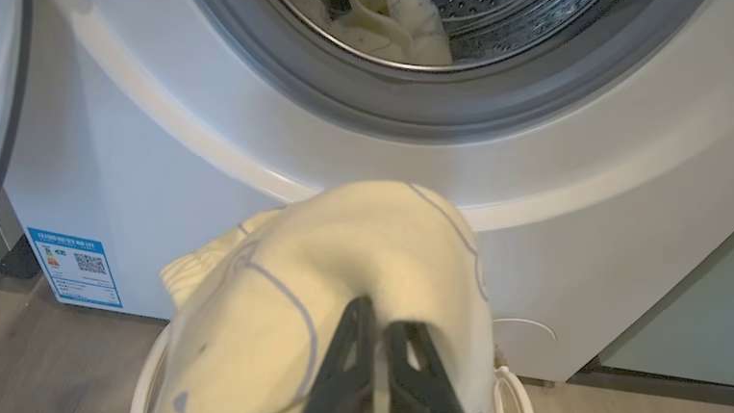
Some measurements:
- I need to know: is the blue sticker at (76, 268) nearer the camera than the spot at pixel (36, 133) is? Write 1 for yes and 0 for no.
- 0
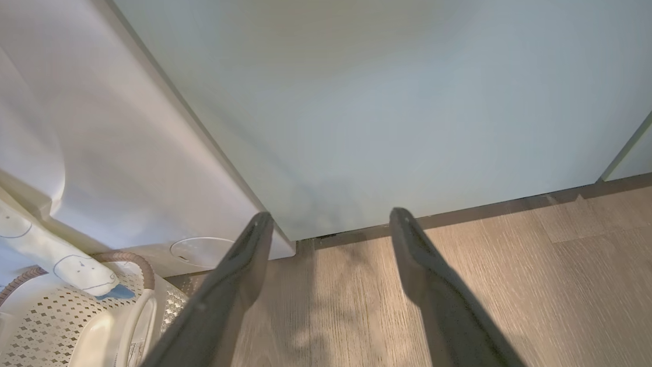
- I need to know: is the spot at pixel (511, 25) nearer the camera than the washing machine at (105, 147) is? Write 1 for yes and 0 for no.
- 1
